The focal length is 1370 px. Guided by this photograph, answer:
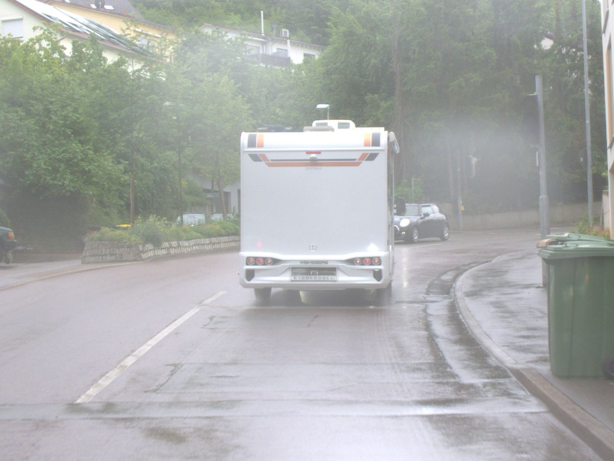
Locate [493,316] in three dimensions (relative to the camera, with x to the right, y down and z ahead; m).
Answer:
(2.44, 1.11, 17.90)

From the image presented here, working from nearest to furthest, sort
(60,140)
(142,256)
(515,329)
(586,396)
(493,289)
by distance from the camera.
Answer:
(586,396)
(515,329)
(493,289)
(142,256)
(60,140)

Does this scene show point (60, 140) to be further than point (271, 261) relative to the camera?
Yes

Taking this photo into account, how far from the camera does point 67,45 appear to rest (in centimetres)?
7253

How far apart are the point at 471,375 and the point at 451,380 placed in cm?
18

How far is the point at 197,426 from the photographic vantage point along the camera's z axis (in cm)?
946

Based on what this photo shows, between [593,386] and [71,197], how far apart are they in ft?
163

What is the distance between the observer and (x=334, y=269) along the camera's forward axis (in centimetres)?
1985

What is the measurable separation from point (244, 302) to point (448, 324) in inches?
171

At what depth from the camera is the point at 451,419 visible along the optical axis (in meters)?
9.67

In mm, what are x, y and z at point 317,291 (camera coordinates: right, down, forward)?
(153, 879, 19924)

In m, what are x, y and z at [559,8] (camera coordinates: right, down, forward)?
(11.95, -10.42, 64.52)

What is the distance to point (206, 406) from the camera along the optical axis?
33.8 ft

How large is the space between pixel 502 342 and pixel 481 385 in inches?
127

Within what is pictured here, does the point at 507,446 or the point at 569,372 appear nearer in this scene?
the point at 507,446

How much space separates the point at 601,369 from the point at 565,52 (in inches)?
2354

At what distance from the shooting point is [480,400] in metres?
10.5

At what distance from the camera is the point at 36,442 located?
8.86 metres

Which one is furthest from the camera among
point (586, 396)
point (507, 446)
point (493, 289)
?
point (493, 289)

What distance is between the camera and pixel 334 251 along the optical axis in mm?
19903

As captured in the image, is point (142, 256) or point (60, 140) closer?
point (142, 256)

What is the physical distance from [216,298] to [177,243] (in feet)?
52.2

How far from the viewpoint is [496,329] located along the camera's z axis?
52.7 feet
